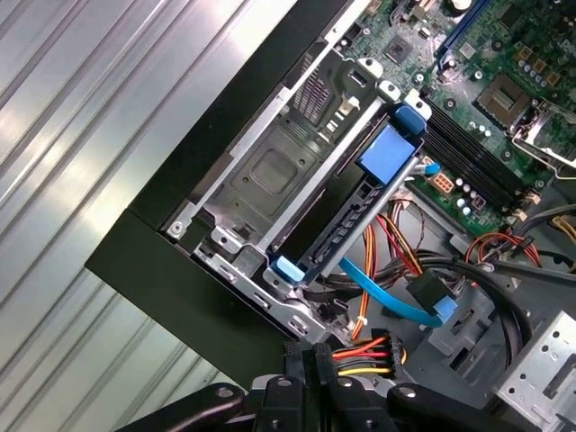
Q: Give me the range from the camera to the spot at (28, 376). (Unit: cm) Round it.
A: 34 centimetres.
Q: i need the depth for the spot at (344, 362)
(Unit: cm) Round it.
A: 17 centimetres.
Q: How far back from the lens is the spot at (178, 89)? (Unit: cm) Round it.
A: 34 centimetres.
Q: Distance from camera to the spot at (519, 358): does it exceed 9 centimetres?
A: Yes.
